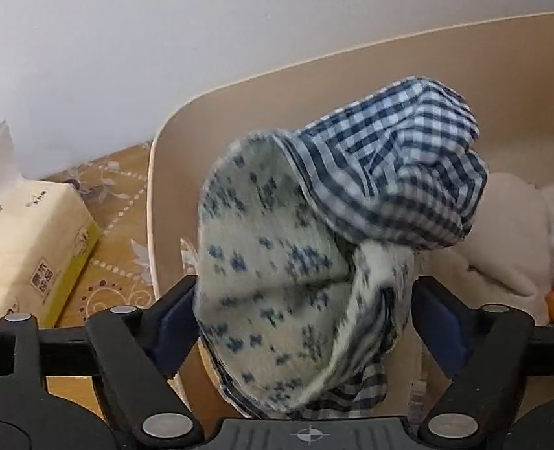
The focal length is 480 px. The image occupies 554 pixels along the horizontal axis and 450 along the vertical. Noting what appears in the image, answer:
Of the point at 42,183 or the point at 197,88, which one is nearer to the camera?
the point at 42,183

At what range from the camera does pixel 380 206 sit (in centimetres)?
12.1

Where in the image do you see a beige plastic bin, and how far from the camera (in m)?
(378, 50), 0.248 m

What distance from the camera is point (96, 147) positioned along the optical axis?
1.295ft

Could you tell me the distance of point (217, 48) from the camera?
14.21 inches

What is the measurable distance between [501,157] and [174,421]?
1.046 ft

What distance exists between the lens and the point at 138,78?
359 millimetres

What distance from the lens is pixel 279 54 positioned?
1.255 ft

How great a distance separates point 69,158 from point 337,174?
34.0cm

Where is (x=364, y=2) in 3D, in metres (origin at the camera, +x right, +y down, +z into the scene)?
(0.071, -0.183, 0.366)

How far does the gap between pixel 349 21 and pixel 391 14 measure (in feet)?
0.132

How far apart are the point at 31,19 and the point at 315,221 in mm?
291

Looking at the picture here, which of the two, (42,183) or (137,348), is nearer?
(137,348)

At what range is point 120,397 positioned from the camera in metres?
0.072

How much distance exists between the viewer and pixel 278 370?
123 mm

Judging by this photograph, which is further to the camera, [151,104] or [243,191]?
[151,104]

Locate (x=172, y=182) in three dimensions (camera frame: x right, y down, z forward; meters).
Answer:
(-0.051, -0.020, 0.231)

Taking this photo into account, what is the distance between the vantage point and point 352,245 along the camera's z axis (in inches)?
4.72
